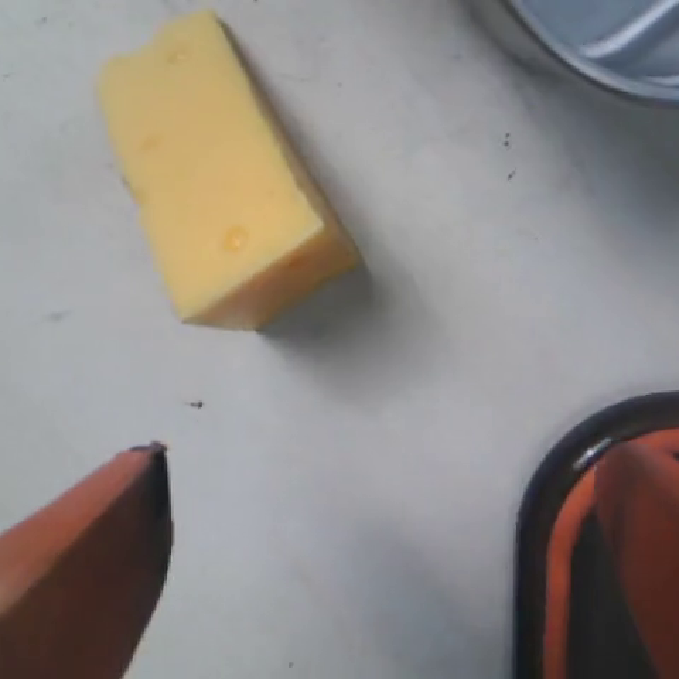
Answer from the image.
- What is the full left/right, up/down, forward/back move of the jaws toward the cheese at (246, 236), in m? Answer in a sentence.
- You'd move 0.028 meters left, 0.039 meters up and 0.027 meters forward.
